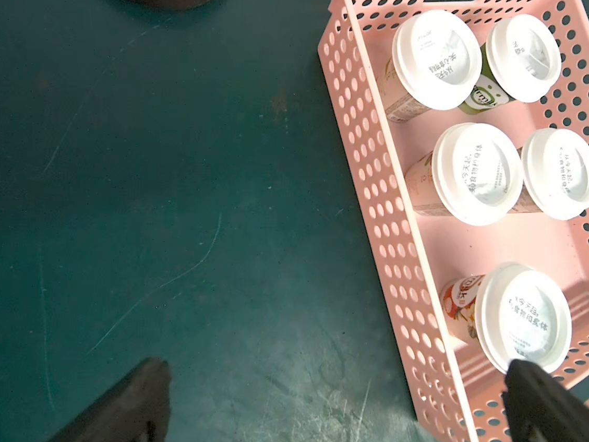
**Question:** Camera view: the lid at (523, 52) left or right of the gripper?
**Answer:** right

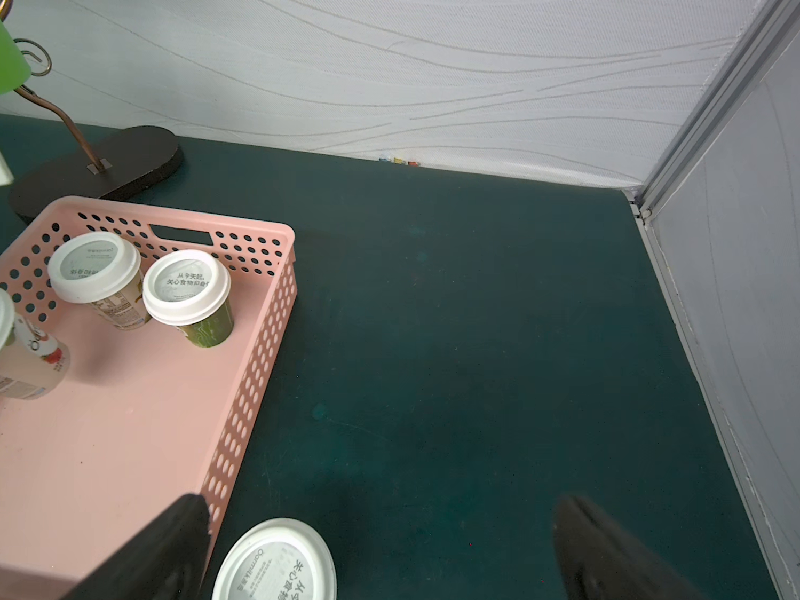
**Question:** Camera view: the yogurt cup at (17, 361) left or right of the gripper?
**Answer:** left

